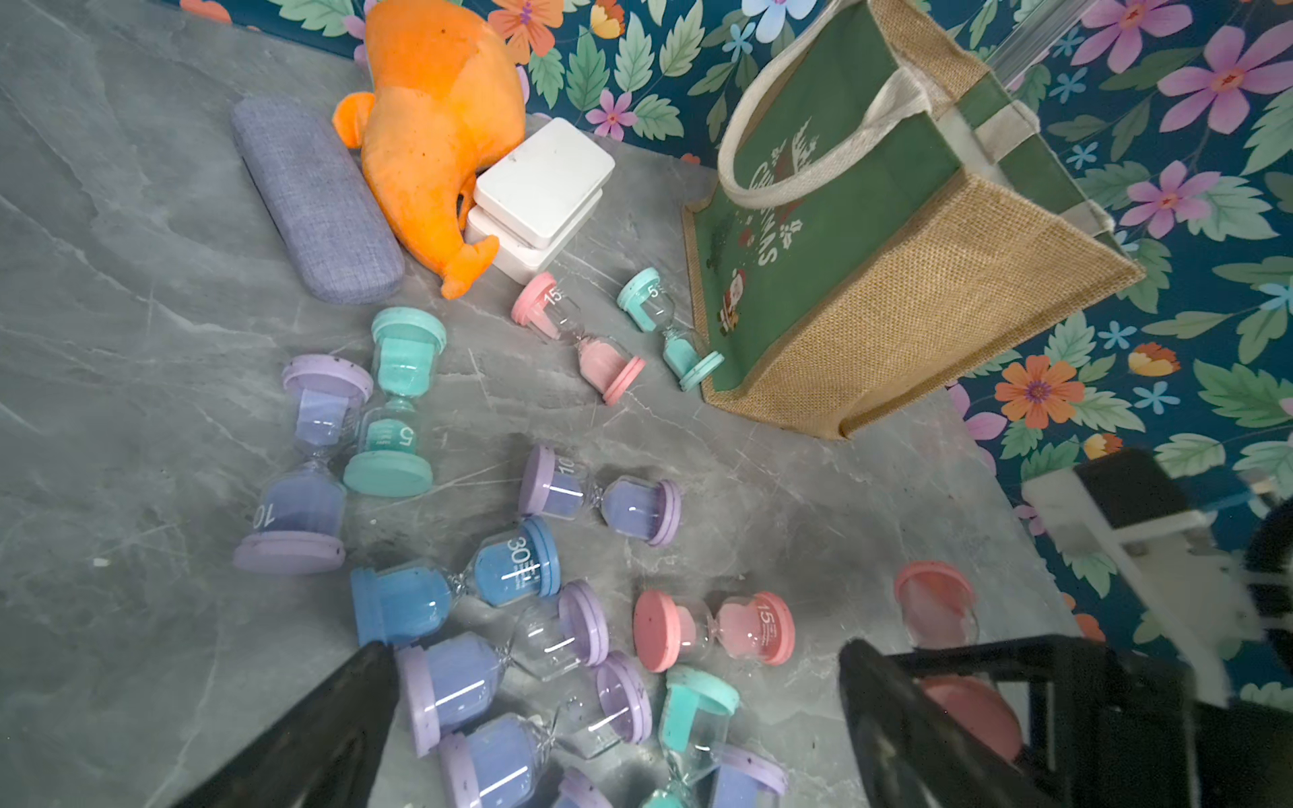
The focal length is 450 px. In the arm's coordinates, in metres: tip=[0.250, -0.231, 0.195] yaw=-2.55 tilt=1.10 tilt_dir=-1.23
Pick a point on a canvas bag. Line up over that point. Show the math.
Canvas bag: at (910, 281)
Spot straight below the gripper: (480, 693)
Offset right in the image ≈ 0.215 m
Offset up in the image ≈ 0.217 m
Image right, in the arm's axes = (cos(yaw), sin(yaw)) = (cos(-2.55), sin(-2.55)) = (-0.830, -0.558)
Image up, in the arm's axes = (-sin(yaw), cos(yaw)) = (0.558, -0.830)
Move = offset right × image right + offset up × image up = 0.215 × (-0.830, -0.558) + 0.217 × (0.558, -0.830) = (-0.057, -0.300) m
New position = tip + move = (0.250, -0.231) + (-0.057, -0.300) = (0.193, -0.531) m
Length of the move = √((-0.057)² + (-0.300)²) = 0.305 m
Lined up to begin with (within 0.02 m)? 0.305 ≥ 0.02, so no
